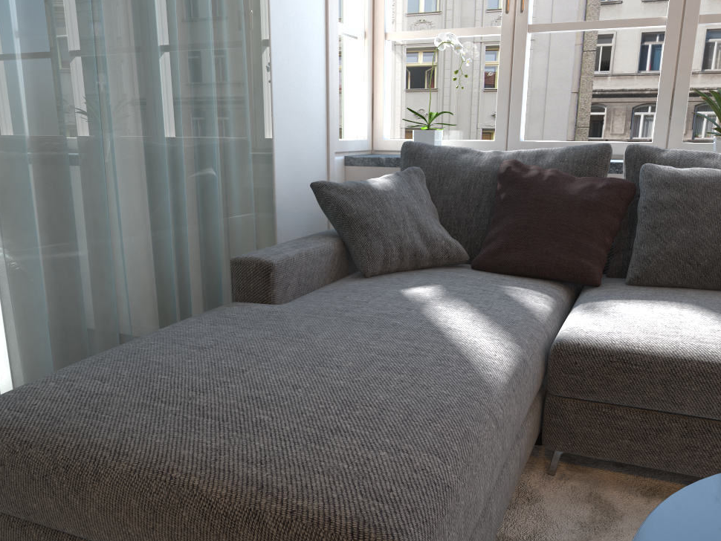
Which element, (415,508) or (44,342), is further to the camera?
(44,342)

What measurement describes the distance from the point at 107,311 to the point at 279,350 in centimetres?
64

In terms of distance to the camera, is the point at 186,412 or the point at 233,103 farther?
the point at 233,103

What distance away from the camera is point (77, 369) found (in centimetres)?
140

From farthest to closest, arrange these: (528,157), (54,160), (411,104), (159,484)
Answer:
(411,104)
(528,157)
(54,160)
(159,484)

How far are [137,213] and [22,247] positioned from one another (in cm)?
39

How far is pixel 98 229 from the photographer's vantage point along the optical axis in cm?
180

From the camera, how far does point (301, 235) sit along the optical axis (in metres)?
2.83

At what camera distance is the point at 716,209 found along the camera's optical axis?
6.89ft

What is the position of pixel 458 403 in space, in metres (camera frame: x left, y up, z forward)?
(-0.19, -0.25, 1.23)

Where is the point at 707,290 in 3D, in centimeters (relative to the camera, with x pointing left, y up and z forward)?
(-110, -7, 208)

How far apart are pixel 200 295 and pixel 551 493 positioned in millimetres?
1276

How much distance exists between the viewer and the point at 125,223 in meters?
1.89

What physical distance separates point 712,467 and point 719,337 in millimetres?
322

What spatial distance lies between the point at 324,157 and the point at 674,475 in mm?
1898

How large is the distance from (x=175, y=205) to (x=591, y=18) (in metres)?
58.3

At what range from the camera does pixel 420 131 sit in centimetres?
305

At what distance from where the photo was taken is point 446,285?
6.97 feet

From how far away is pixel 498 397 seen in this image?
4.31ft

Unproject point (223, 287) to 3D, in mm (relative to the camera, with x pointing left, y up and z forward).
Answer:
(487, -60, 2340)

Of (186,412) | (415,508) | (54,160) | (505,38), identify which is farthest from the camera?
(505,38)

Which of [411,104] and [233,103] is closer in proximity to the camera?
[233,103]

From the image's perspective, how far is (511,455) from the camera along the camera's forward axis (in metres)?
1.42
